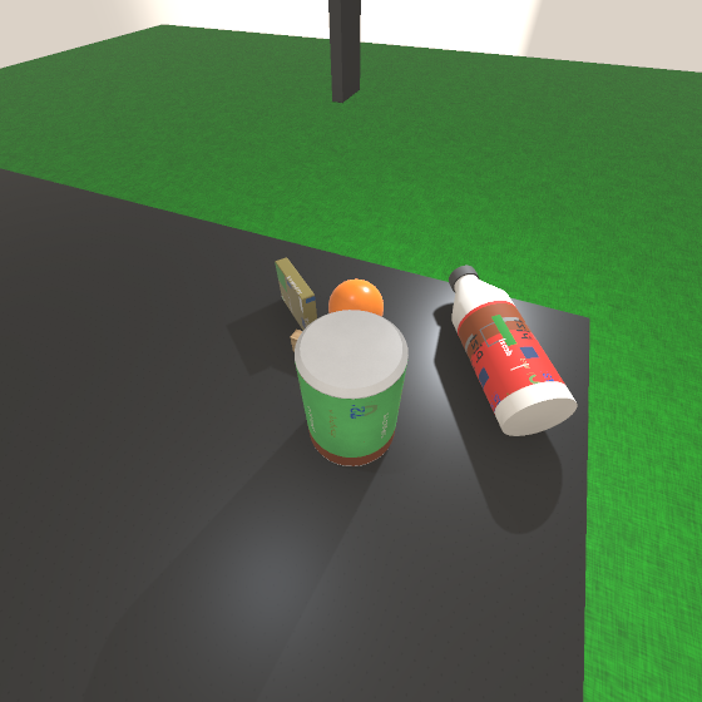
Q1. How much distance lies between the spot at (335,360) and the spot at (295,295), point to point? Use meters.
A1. approx. 0.15 metres

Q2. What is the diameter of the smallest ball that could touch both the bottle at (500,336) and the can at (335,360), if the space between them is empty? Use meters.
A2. approx. 0.08 metres

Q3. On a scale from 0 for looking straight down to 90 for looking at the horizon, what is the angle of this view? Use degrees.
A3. approx. 40°

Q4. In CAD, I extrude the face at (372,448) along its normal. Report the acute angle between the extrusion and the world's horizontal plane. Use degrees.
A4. approx. 0°

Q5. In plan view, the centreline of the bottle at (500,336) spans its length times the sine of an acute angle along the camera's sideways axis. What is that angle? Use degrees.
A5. approx. 8°

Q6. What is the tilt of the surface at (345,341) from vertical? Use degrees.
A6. approx. 90°

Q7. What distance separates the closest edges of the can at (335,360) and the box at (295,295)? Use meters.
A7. approx. 0.08 metres

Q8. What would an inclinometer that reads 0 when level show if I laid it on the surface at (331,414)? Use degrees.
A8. approx. 90°

